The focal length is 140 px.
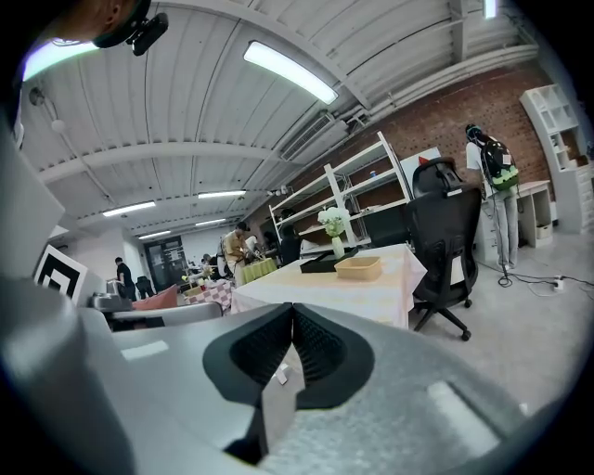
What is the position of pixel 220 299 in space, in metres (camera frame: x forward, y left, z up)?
(1.514, 0.904, -0.780)

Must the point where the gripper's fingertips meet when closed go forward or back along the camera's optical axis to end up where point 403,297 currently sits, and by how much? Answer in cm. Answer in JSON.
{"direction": "forward", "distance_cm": 19.4}

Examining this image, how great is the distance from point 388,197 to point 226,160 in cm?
317.2

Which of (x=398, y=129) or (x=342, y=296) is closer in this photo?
(x=342, y=296)

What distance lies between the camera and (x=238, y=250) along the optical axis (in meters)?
2.396

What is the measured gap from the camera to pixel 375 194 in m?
2.265

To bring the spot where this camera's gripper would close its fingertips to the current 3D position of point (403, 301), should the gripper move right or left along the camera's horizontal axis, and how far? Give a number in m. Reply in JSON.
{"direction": "right", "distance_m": 0.288}

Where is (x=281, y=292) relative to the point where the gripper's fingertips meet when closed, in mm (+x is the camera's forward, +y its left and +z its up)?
(436, 45, -179)

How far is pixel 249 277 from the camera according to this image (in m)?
2.240

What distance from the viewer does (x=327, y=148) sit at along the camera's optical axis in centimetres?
268.7

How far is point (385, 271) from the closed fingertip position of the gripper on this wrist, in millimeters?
454

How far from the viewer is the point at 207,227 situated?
16.062ft

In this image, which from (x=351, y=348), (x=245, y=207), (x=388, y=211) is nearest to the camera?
(x=351, y=348)

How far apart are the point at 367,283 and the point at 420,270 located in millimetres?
442

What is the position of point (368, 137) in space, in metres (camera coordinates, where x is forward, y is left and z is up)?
(2.119, -1.363, 1.814)

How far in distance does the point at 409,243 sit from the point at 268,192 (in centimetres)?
326.5

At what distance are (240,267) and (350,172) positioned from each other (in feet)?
9.068

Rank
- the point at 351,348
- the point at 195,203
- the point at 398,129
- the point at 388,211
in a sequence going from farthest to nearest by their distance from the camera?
the point at 195,203, the point at 398,129, the point at 388,211, the point at 351,348

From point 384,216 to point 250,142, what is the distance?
2558 millimetres

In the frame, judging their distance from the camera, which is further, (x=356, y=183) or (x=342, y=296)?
(x=356, y=183)

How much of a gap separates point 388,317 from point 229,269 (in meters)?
2.890

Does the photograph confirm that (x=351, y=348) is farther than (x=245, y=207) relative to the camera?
No

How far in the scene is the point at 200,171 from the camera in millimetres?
2492

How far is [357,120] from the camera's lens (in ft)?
6.064

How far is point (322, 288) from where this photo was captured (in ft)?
1.553

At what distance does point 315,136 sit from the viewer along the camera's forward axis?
7.445 feet

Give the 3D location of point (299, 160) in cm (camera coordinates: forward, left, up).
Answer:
(289.3, -10.8, 167.5)
